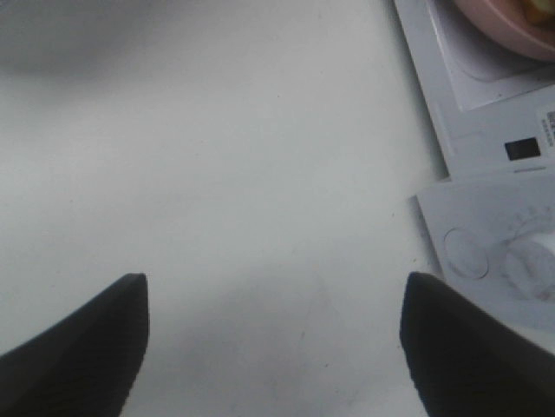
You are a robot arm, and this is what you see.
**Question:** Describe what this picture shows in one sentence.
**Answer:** Two dark gripper fingers reach over a mostly bare pale surface, with a light grey device that looks like a kitchen scale and part of a pinkish bowl at the right edge.

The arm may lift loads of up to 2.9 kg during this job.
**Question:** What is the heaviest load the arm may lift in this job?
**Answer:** The heaviest load it may lift is 2.9 kg.

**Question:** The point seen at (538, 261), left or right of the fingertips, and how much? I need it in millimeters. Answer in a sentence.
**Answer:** With respect to the gripper tips, the lateral displacement of the point seen at (538, 261) is 134 millimetres to the right.

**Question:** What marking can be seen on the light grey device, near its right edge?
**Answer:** There is a small black rectangle next to what looks like a printed code label.

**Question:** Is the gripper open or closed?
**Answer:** The gripper is open, with a wide gap between its two fingers.

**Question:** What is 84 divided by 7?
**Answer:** It is 12.

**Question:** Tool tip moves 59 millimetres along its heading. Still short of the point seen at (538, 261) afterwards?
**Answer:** yes

